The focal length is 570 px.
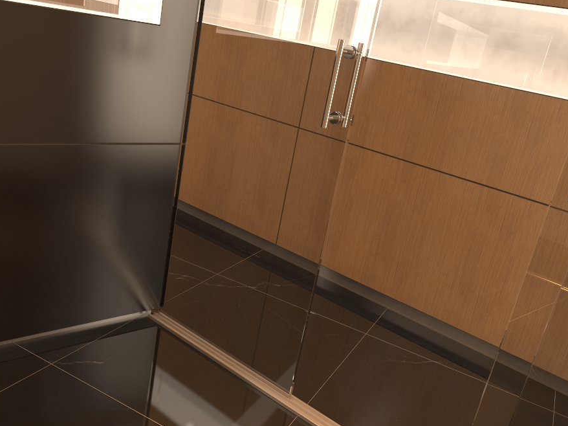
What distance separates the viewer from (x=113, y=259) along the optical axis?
8.80 ft

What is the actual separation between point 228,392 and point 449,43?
6.96 ft

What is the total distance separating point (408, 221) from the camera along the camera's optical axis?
338 cm

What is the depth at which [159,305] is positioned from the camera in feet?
9.75

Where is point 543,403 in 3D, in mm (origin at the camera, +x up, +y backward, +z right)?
(-602, -1834, 823)

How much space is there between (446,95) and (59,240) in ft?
6.94

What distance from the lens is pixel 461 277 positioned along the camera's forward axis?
3235mm

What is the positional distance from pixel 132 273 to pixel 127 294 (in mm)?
115

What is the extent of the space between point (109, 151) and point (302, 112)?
34.2 inches

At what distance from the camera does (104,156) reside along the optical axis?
2.47 metres

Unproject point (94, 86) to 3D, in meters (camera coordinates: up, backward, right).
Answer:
(0.52, -2.33, -0.77)

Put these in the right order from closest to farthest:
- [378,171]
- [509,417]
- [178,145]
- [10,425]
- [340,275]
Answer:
[509,417] < [10,425] < [178,145] < [378,171] < [340,275]

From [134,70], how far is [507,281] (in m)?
2.17

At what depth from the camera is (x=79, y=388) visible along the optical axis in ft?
7.68

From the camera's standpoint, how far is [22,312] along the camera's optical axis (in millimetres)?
2467

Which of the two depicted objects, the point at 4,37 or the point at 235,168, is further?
the point at 235,168

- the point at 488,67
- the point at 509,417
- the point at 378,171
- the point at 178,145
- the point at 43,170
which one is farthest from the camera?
the point at 378,171

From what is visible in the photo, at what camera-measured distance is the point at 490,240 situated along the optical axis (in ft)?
10.2

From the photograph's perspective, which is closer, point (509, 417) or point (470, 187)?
point (509, 417)

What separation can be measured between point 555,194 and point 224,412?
1.52 meters

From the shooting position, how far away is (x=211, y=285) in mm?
2709

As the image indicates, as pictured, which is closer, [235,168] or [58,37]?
[58,37]

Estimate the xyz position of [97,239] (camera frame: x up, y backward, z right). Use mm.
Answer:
(-119, -2587, -848)
